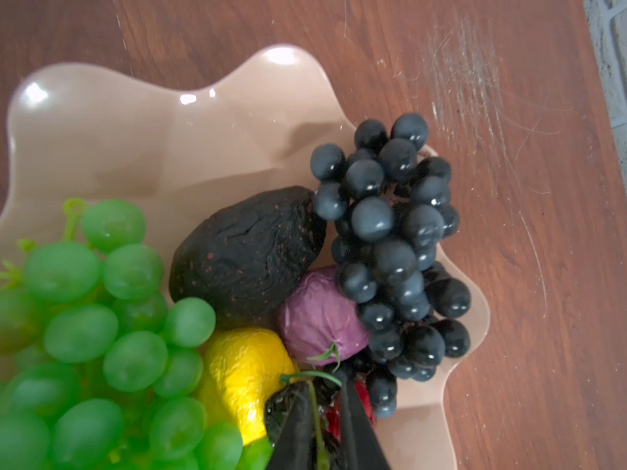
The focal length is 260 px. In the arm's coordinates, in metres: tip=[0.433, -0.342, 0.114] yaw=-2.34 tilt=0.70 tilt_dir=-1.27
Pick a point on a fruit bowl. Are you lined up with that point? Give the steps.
Fruit bowl: pixel (107, 136)
Spot straight below the gripper: (290, 357)
Offset right in the picture ≈ -0.081 m
Offset up in the picture ≈ 0.093 m
Picture right, in the arm's axes = (cos(yaw), sin(yaw)) = (cos(-2.34), sin(-2.34)) = (-0.696, -0.718)
Picture up, in the arm's axes = (-sin(yaw), cos(yaw)) = (0.718, -0.696)
Move = offset right × picture right + offset up × picture up = -0.081 × (-0.696, -0.718) + 0.093 × (0.718, -0.696) = (0.123, -0.007) m
Target = tip + move = (0.433, -0.342) + (0.123, -0.007) = (0.556, -0.349) m
Length of the move = √(0.123² + (-0.007)²) = 0.123 m
Lined up (within 0.02 m)? 0.123 ≥ 0.02, so no
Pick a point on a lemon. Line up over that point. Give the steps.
Lemon: pixel (246, 358)
Spot straight below the gripper: (290, 357)
Offset right in the picture ≈ -0.023 m
Offset up in the picture ≈ 0.003 m
Picture right, in the arm's axes = (cos(yaw), sin(yaw)) = (cos(-2.34), sin(-2.34)) = (-0.696, -0.718)
Picture up, in the arm's axes = (-sin(yaw), cos(yaw)) = (0.718, -0.696)
Move = offset right × picture right + offset up × picture up = -0.023 × (-0.696, -0.718) + 0.003 × (0.718, -0.696) = (0.018, 0.014) m
Target = tip + move = (0.433, -0.342) + (0.018, 0.014) = (0.451, -0.328) m
Length of the move = √(0.018² + 0.014²) = 0.023 m
Lined up before moving (within 0.02 m)? 0.023 ≥ 0.02, so no
